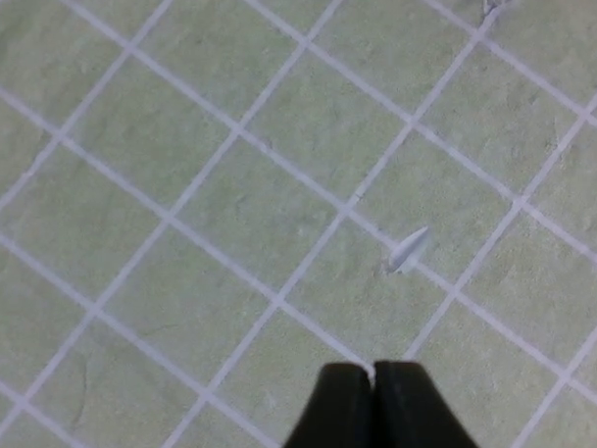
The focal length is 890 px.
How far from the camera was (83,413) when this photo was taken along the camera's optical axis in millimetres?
308

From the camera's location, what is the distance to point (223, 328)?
30.9 cm

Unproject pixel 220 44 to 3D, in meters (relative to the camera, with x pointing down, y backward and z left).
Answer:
(-0.064, -0.317, 0.028)

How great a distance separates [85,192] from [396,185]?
0.109 metres

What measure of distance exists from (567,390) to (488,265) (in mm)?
52

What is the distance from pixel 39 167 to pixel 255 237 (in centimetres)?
7.9

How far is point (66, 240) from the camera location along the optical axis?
312mm

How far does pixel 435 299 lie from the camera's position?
31.3cm

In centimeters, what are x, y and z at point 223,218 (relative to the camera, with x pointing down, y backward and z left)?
(-0.2, -31.2, 2.6)

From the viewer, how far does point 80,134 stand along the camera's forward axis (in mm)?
315

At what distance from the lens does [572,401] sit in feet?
1.022

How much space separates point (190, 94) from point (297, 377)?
0.106 metres

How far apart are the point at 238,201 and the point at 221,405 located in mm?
70

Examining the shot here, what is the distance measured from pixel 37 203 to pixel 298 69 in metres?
0.102

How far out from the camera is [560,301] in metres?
0.314

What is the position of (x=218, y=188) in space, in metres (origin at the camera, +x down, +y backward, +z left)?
(-0.012, -0.313, 0.028)

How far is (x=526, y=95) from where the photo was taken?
319 mm

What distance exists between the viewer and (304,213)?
31.2cm
